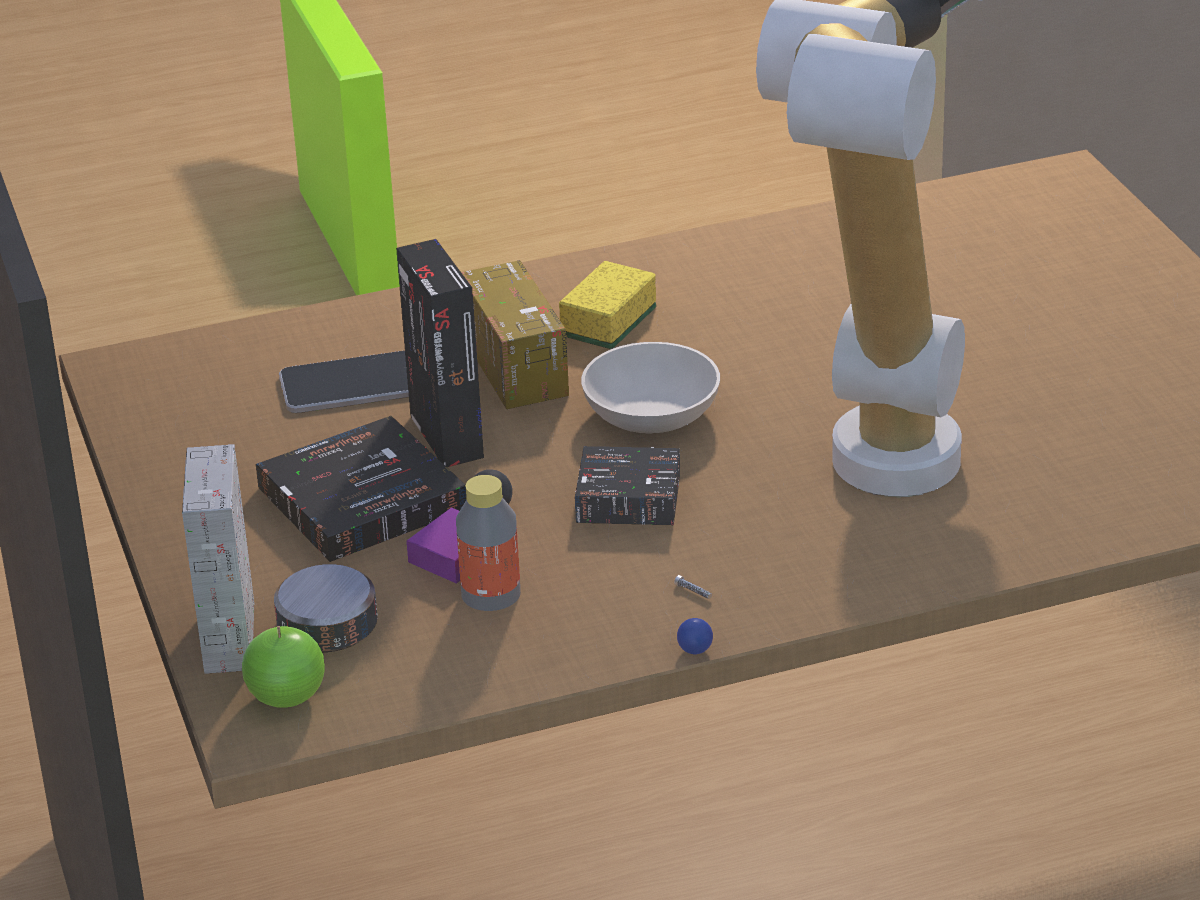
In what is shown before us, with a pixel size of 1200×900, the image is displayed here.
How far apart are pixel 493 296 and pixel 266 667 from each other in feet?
1.827

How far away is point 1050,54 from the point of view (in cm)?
356.9

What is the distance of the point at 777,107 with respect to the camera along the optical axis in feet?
14.950

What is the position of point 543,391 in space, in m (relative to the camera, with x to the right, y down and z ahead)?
(-0.053, -0.055, 2.751)

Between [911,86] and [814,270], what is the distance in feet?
2.222

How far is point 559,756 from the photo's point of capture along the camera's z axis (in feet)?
10.718

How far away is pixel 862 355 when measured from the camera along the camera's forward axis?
8.383ft

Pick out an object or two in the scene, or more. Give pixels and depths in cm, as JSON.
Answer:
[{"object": "phone", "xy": [344, 382], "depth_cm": 278.2}]

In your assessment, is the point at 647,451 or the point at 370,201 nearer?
the point at 647,451

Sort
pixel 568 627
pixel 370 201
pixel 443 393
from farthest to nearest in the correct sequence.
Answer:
pixel 370 201 > pixel 443 393 > pixel 568 627

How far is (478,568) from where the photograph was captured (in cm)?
246.3

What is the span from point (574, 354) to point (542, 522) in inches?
11.08

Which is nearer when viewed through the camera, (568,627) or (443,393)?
(568,627)

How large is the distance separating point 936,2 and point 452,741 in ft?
2.516

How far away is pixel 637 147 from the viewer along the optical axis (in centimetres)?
446.3

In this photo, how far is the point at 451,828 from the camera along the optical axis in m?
3.172

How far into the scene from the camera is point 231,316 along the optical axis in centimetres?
408.8

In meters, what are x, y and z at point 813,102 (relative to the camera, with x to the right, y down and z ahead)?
(0.167, -0.272, 2.293)
